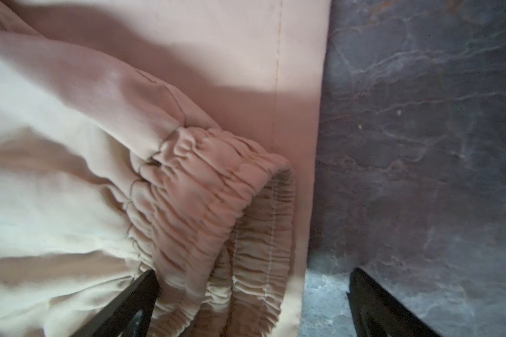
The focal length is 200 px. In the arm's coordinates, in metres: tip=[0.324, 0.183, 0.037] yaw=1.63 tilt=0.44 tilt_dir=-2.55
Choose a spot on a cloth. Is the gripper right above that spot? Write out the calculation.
Cloth: pixel (238, 53)
Where the gripper would land: (257, 256)
Offset right in the image ≈ -0.006 m
Offset up in the image ≈ 0.103 m
Image right, in the arm's axes = (cos(yaw), sin(yaw)) = (cos(1.63), sin(1.63)) = (-0.059, 0.998)
Image up, in the arm's axes = (-sin(yaw), cos(yaw)) = (-0.998, -0.059)
Move = offset right × image right + offset up × image up = -0.006 × (-0.059, 0.998) + 0.103 × (-0.998, -0.059) = (-0.102, -0.012) m
Goal = tip + move = (0.324, 0.183) + (-0.102, -0.012) = (0.222, 0.171) m
Distance to move = √((-0.102)² + (-0.012)²) = 0.103 m
Lined up (within 0.02 m)? 0.103 ≥ 0.02, so no
